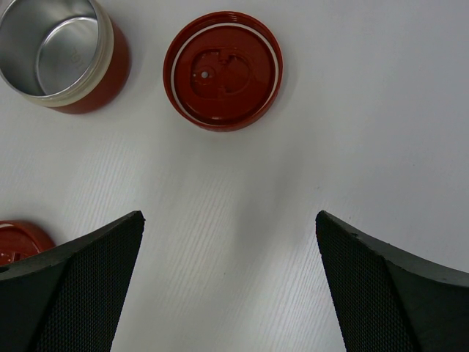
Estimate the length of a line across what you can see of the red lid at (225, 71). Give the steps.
Actual size: about 11.8 cm
Edges: (163, 71), (281, 71)
Size in pixels = 281 - 163 = 118 px
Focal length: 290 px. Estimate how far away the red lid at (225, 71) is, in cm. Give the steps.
Depth = focal length * actual size / size in pixels = 290 * 11.8 / 118 = 29.0 cm
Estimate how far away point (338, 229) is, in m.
0.12
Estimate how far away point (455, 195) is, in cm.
25.6
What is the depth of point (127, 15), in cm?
31.5
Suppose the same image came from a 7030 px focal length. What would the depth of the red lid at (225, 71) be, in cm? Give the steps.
Depth = focal length * actual size / size in pixels = 7030 * 11.8 / 118 = 703.0 cm
